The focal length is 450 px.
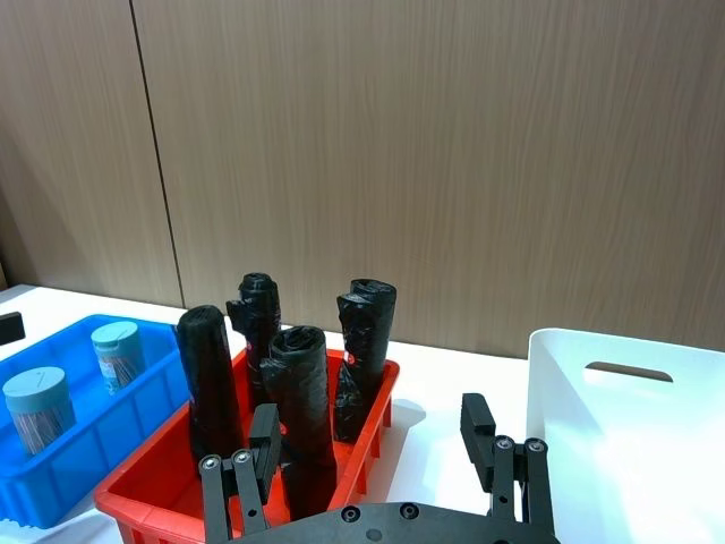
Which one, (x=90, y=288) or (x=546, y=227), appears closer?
(x=546, y=227)

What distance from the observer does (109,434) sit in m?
0.414

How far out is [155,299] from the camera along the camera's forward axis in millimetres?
773

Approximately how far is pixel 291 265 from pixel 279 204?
9.3 cm

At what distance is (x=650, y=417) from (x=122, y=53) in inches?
31.31

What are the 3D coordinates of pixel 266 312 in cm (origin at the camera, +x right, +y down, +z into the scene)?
(-9.5, 4.0, 45.3)

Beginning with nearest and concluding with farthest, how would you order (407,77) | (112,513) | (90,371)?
(112,513) < (407,77) < (90,371)

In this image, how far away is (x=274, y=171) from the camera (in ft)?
2.043

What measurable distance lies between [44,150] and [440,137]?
0.649m

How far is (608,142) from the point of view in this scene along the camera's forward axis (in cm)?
48.2

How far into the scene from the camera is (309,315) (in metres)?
0.690

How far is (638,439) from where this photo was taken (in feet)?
1.459

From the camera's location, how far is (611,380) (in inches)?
17.41

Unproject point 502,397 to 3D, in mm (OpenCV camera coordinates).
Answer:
(170, 150, 534)

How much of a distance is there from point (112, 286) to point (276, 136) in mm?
436

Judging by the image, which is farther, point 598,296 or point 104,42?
point 104,42

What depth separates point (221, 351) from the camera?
0.374 m

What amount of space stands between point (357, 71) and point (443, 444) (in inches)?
17.32

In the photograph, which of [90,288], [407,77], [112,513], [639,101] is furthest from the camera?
[90,288]

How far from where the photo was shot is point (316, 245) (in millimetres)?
643

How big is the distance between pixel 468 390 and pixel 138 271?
576 millimetres

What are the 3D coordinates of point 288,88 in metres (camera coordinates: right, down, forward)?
(-0.094, -0.238, 0.576)
